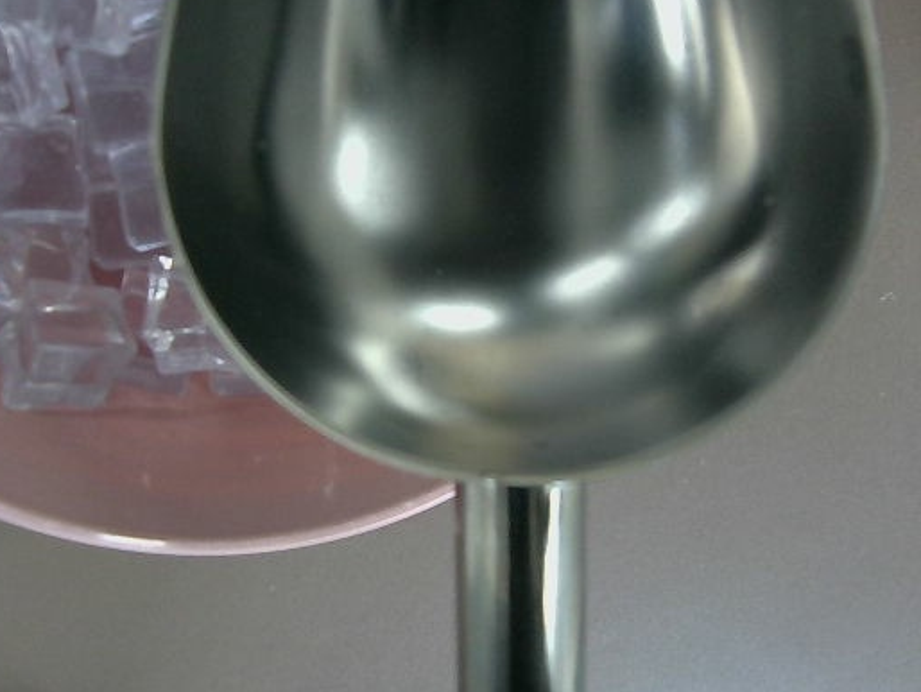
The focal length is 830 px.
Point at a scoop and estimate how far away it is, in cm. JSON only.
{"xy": [518, 205], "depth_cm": 14.0}
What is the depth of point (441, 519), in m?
0.278
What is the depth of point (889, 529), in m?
0.309
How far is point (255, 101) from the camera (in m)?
0.125
